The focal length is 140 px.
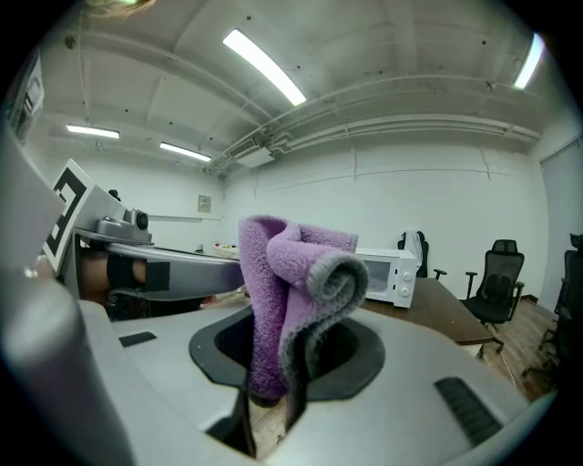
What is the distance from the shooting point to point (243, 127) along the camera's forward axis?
2.70 metres

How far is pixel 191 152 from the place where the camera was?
7.897 feet

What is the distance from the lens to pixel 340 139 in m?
2.45

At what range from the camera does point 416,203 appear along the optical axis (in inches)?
68.25

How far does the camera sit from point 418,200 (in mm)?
1715

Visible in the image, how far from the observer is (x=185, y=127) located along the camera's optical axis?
2292mm

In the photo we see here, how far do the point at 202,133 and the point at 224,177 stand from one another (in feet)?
7.10

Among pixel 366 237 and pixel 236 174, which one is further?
pixel 236 174

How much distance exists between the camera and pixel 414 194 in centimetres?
175.5

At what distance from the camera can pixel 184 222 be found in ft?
12.12

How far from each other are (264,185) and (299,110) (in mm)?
1985

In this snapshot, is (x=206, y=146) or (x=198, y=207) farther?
(x=198, y=207)

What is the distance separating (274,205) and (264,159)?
1.18 metres

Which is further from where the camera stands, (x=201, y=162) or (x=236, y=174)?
(x=236, y=174)

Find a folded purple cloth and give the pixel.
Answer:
(291,265)

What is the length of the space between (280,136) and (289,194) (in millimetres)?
1283

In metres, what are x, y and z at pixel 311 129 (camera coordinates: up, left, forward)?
(2.016, -0.398, 2.373)

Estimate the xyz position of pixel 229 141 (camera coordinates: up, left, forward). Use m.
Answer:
(2.394, 1.681, 3.130)
